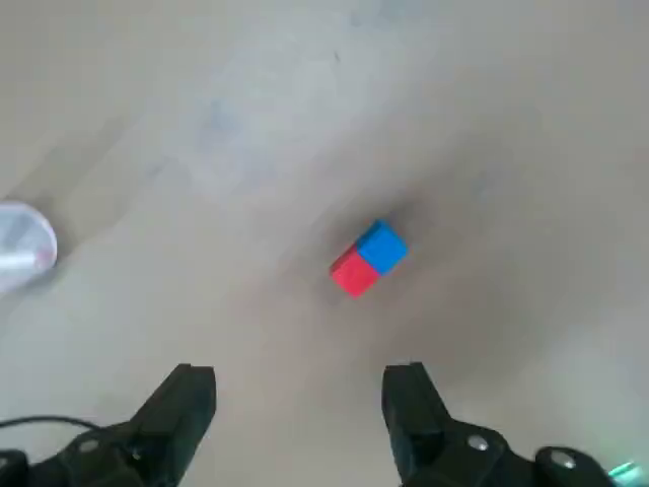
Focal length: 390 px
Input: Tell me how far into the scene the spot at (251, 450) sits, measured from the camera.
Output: approximately 48.1 centimetres
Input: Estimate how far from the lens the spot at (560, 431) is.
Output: approximately 46.2 centimetres
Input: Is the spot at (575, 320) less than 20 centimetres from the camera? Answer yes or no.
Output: no
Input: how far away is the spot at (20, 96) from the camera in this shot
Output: approximately 36.6 centimetres
